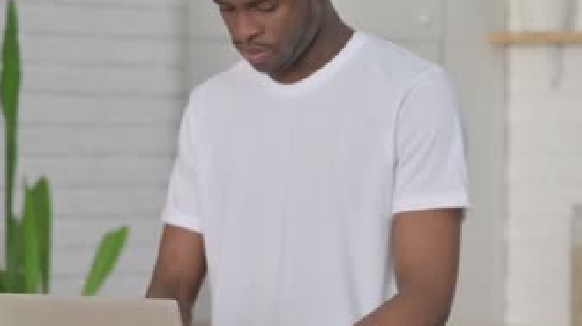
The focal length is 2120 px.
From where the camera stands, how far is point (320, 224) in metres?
3.36

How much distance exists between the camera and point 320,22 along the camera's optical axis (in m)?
3.33

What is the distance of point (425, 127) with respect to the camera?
3.26 metres

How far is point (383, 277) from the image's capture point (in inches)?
132

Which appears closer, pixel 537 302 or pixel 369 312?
pixel 369 312

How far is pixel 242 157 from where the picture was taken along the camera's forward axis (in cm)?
343

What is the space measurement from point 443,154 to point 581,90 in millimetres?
2572

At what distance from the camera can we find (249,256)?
11.2ft

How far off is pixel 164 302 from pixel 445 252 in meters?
0.61

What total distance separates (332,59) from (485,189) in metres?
2.42

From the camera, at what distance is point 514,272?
5.83m

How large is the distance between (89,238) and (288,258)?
2299 millimetres

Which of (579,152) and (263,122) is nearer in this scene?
(263,122)

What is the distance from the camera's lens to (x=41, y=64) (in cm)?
547

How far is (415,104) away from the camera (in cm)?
328

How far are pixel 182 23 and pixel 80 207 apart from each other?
0.63 metres

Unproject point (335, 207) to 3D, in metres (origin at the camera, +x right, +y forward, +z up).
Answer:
(0.07, 3.34, -0.07)

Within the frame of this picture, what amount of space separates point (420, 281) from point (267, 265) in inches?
12.1

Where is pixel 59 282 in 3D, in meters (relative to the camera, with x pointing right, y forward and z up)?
(-0.61, 5.53, -0.31)

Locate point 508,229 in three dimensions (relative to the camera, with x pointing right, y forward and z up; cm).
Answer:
(60, 584, -18)
